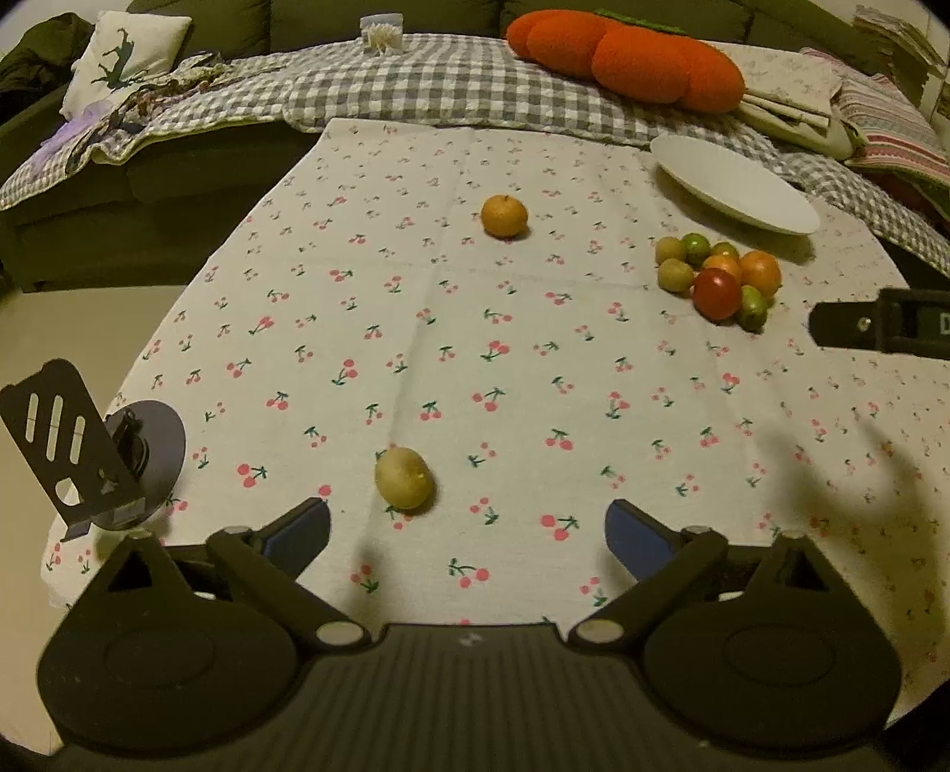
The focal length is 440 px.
### What's the grasp width for the pale yellow-green fruit seen at (404, 478)?
~0.024 m

### How far from the lone small orange seen at (504, 218) is the empty white plate seen at (734, 184)?
~0.340 m

### Now find how far the cherry-print tablecloth seen at (476, 357) is from the pale yellow-green fruit seen at (404, 478).
~0.094 m

### Pick the farther one: the cherry-print tablecloth seen at (476, 357) or the lone small orange seen at (504, 218).
the lone small orange

### Estimate depth: the pale yellow-green fruit seen at (404, 478).
~0.187 m

